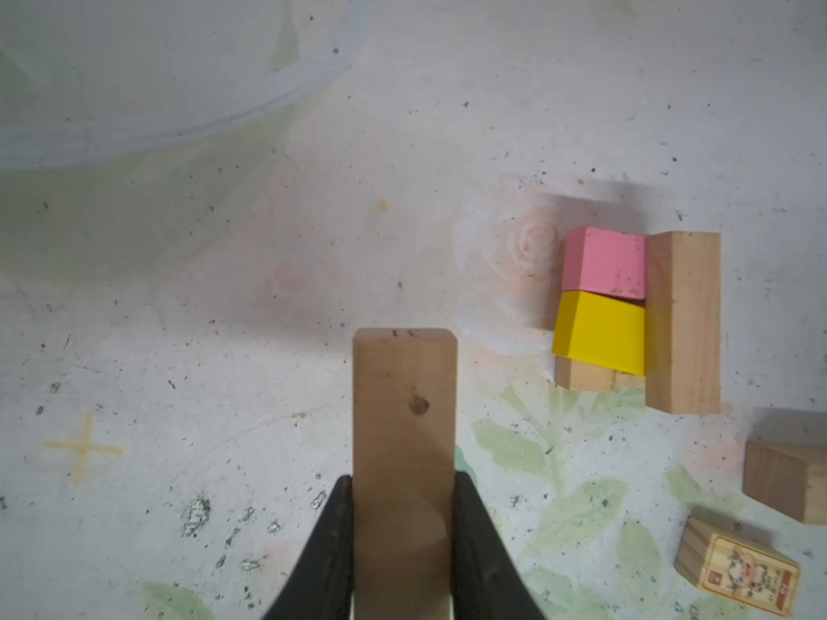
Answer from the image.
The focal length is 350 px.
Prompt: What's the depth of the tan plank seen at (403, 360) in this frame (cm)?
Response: 8.2 cm

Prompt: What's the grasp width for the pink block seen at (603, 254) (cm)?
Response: 3.7 cm

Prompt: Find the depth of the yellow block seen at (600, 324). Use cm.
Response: 16.3 cm

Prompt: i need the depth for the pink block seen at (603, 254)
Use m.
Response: 0.164 m

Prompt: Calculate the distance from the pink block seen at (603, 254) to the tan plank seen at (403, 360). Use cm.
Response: 12.9 cm

